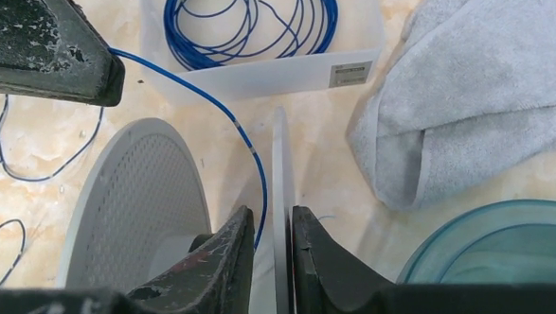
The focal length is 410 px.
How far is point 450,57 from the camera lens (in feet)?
0.96

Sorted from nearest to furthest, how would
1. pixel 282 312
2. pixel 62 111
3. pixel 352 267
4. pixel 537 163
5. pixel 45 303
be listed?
pixel 45 303
pixel 352 267
pixel 282 312
pixel 537 163
pixel 62 111

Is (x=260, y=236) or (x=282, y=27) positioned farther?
(x=282, y=27)

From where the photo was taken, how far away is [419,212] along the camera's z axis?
305 millimetres

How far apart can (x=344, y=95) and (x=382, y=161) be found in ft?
0.21

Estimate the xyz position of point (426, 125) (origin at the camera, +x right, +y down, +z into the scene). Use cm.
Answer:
(10.9, -2.3, 29.7)

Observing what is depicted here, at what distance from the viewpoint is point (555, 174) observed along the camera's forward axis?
0.997ft

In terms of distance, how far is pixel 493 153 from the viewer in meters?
0.27

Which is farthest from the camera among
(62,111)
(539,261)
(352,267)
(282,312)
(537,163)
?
(62,111)

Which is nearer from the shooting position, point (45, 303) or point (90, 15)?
point (45, 303)

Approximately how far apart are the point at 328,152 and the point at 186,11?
0.17 meters

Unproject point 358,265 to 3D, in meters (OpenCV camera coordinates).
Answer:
(0.018, 0.024, 0.091)

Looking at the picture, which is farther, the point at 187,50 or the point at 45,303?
the point at 187,50

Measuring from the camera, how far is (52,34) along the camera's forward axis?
10.2cm

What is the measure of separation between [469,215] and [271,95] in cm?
17.8

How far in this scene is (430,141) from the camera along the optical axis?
292 millimetres

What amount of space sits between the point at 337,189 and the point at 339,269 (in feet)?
0.75

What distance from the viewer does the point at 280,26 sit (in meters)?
0.35

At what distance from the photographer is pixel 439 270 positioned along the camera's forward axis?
215 mm

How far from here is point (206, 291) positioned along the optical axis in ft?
0.24

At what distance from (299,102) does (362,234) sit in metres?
0.12

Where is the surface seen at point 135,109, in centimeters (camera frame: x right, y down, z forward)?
(-11.8, -4.0, 34.3)

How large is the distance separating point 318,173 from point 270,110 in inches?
2.57
